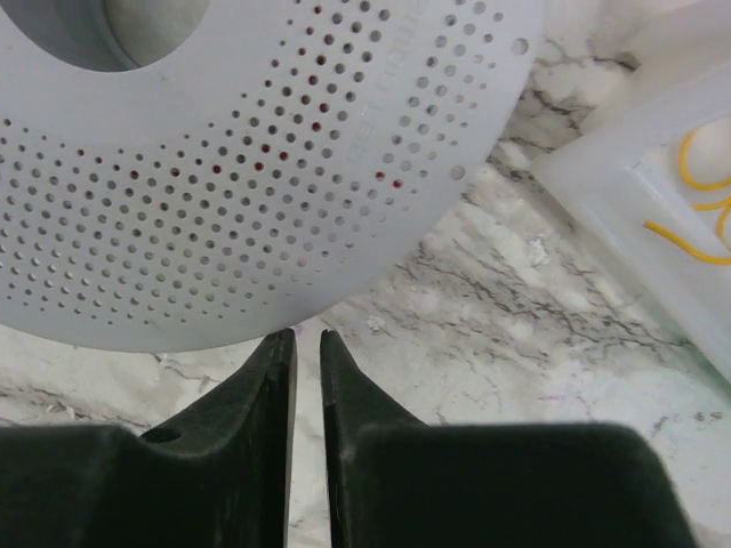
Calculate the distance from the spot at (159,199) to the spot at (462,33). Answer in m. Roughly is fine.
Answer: 0.08 m
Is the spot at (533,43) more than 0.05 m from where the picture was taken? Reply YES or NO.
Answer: YES
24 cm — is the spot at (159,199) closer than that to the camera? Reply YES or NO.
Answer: YES
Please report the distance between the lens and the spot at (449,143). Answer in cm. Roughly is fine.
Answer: 12 cm
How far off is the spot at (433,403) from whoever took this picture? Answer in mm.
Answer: 216 mm
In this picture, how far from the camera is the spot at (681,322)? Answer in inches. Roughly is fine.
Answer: 7 in
